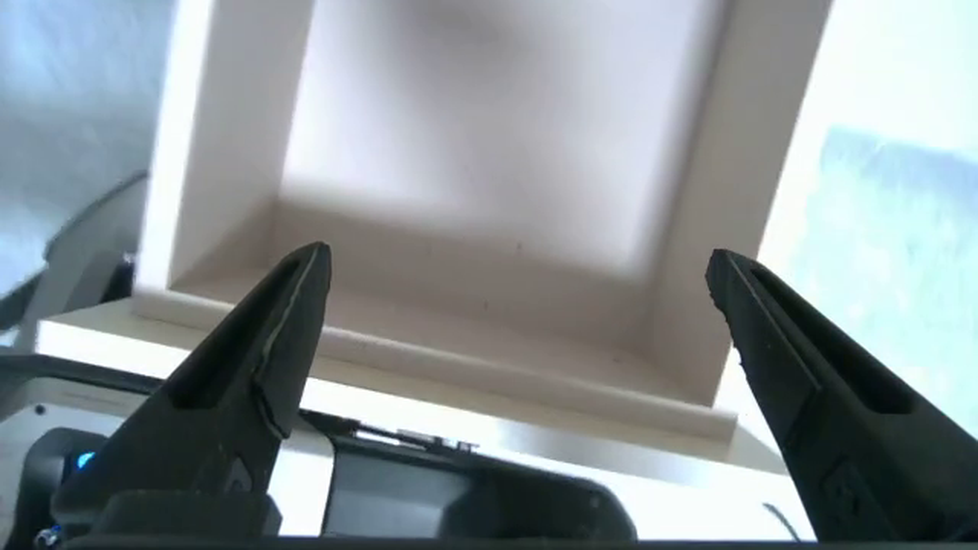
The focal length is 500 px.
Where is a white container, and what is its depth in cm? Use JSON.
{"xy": [521, 150], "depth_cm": 41.8}
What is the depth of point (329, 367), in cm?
27.4
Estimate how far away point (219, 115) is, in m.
0.30
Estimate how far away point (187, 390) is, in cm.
8.5
